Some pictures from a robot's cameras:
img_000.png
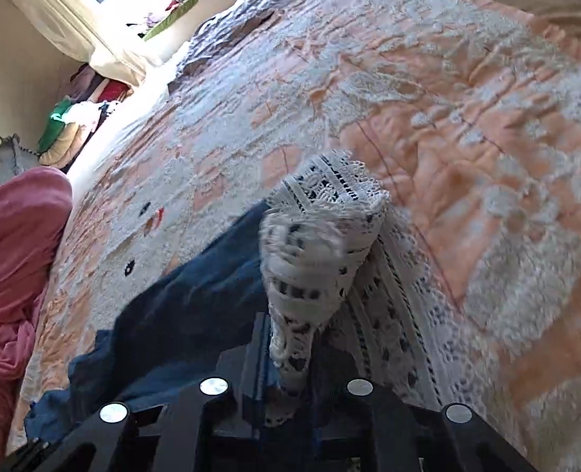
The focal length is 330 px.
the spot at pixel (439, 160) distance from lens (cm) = 18.8
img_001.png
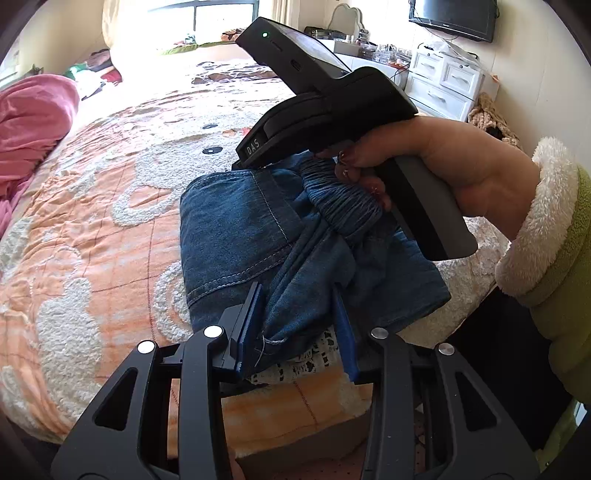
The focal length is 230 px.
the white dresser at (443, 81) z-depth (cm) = 92.6
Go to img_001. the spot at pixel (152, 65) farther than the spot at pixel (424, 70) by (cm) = 59.7
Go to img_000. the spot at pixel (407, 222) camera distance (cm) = 18.3
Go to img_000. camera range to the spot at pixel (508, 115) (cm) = 17.2
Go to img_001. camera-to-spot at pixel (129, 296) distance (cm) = 13.9
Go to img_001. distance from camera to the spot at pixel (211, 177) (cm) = 18.0
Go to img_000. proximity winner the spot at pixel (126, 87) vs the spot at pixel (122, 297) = spot at pixel (122, 297)
